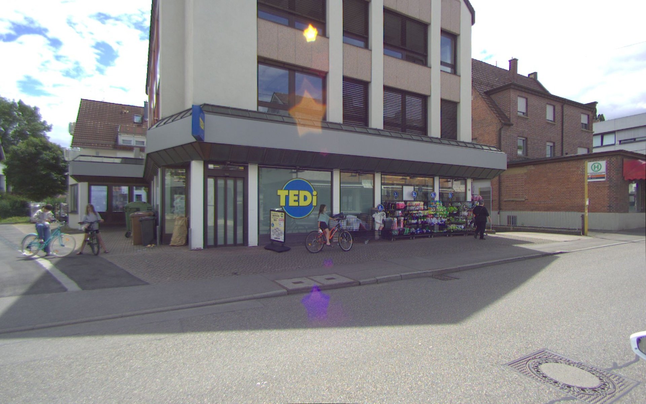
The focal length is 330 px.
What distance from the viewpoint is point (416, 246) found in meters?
11.0

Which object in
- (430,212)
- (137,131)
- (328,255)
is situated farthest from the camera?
(137,131)

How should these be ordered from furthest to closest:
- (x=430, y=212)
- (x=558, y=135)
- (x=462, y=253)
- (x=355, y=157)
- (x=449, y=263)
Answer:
(x=558, y=135) > (x=430, y=212) > (x=355, y=157) > (x=462, y=253) > (x=449, y=263)

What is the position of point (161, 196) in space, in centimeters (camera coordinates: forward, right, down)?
(1099, -544, -25)

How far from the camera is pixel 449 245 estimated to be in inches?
446

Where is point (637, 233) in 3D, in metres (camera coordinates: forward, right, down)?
(15.78, 14.87, 1.32)

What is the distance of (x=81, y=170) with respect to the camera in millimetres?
17972

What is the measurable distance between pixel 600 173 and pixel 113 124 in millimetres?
42113

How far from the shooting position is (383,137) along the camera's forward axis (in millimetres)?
11829

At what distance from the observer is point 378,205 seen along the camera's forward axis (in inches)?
510

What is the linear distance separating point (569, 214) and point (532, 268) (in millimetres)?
15124

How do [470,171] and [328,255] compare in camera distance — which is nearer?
[328,255]

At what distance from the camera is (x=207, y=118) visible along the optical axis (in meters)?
8.91

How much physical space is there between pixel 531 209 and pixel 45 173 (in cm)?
4770

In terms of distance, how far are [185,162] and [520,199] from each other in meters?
21.3

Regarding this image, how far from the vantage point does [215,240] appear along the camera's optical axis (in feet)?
33.2

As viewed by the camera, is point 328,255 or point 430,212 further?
point 430,212

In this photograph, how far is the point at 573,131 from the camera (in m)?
29.2

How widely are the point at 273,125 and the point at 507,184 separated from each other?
19719 mm

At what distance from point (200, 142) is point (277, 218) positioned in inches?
117

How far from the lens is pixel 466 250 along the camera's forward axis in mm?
10388

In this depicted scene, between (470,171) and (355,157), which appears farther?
(470,171)

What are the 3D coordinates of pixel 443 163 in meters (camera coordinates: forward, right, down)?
(13.55, 4.83, -1.61)
